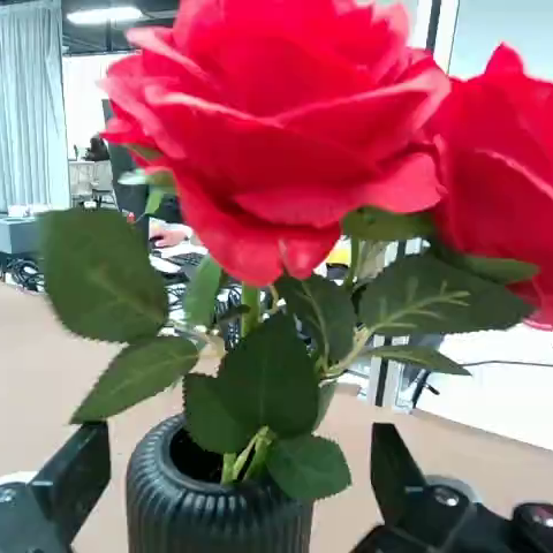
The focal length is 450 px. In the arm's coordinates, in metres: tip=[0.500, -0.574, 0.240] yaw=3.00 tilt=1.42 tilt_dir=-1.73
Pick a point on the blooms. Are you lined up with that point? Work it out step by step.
Blooms: at (288, 151)
Where the gripper would land, going straight down: (237, 537)
Offset right in the picture ~ 0.009 m
Offset up in the picture ~ -0.022 m (measured parallel to the ground, though from here the point appears above the landing spot)
Picture right, in the arm's axes = (cos(yaw), sin(yaw)) = (cos(3.00), sin(3.00)) = (-0.990, 0.141)
Picture up, in the arm's axes = (-sin(yaw), cos(yaw)) = (-0.141, -0.990)
Move = offset right * picture right + offset up * picture up = 0.009 * (-0.990, 0.141) + (-0.022) * (-0.141, -0.990) = (-0.006, 0.023) m
Goal = tip + move = (0.500, -0.574) + (-0.006, 0.023) = (0.494, -0.551) m
Length of the move = sqrt((-0.006)**2 + 0.023**2) = 0.024 m
Lined up (within 0.02 m)? 0.024 >= 0.02, so no
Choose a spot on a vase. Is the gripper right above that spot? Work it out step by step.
Vase: at (209, 512)
Where the gripper would land, going straight down: (237, 537)
Offset right in the picture ~ -0.012 m
Offset up in the picture ~ 0.008 m
Picture right, in the arm's axes = (cos(yaw), sin(yaw)) = (cos(3.00), sin(3.00)) = (-0.990, 0.141)
Picture up, in the arm's axes = (-sin(yaw), cos(yaw)) = (-0.141, -0.990)
Move = offset right * picture right + offset up * picture up = -0.012 * (-0.990, 0.141) + 0.008 * (-0.141, -0.990) = (0.011, -0.010) m
Goal = tip + move = (0.500, -0.574) + (0.011, -0.010) = (0.511, -0.584) m
Length of the move = sqrt(0.011**2 + (-0.010)**2) = 0.015 m
Lined up (within 0.02 m)? 0.015 < 0.02, so yes
